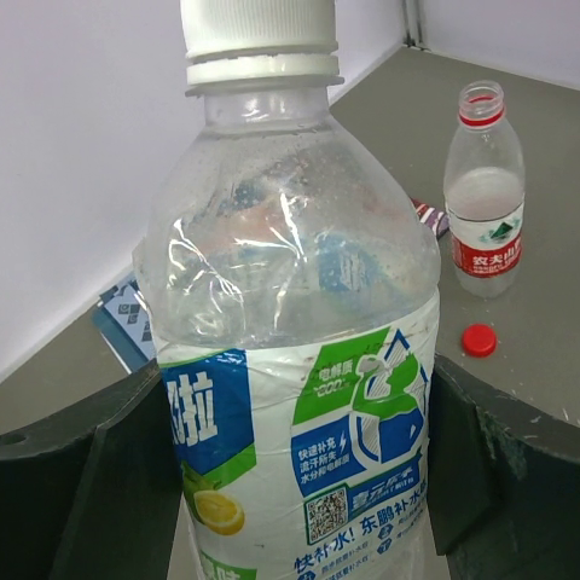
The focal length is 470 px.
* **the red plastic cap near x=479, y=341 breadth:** 31mm.
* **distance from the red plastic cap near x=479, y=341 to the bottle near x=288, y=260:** 420mm.
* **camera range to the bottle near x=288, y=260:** 79mm.
